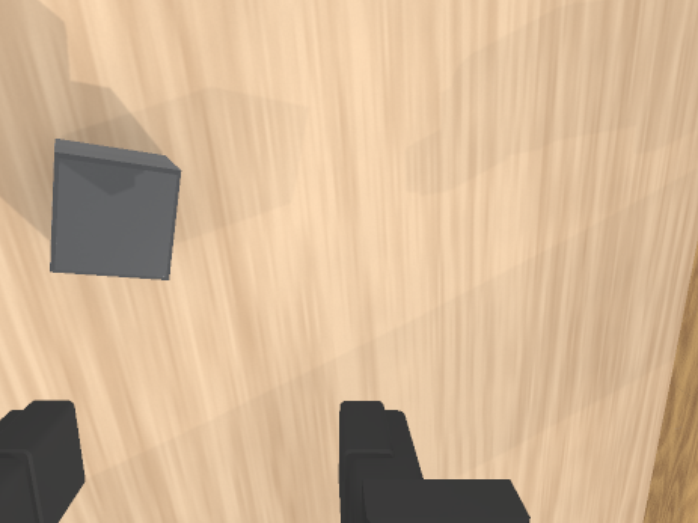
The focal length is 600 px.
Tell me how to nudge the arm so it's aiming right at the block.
1.3 in left; 1.6 in up
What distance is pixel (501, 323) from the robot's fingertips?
7.2 in
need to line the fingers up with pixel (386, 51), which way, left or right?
Right
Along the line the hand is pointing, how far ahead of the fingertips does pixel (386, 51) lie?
4.5 in
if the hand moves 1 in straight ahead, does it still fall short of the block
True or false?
True
